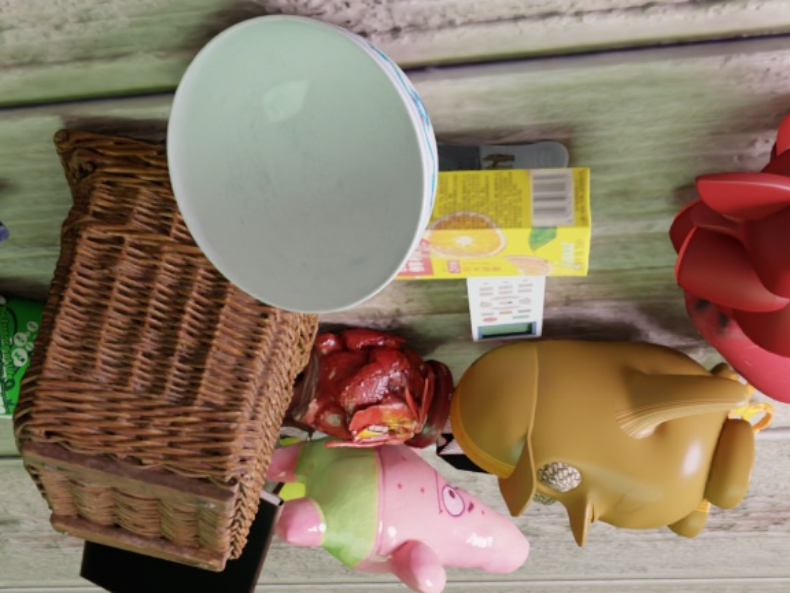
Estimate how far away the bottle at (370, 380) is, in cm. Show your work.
Edge pixels: (297, 387), (454, 387)
Physical span ≈ 11.7 cm
Span in the image = 454 - 297 = 157 px
Focal length ≈ 1260 px
Distance = focal length · physical span / span in the image = 1260 · 11.7 / 157 = 93.9 cm
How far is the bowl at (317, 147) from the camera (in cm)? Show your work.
Edge pixels: (304, 17), (304, 314)
Physical span ≈ 15.0 cm
Span in the image = 314 - 17 = 297 px
Distance = focal length · physical span / span in the image = 1260 · 15.0 / 297 = 63.6 cm
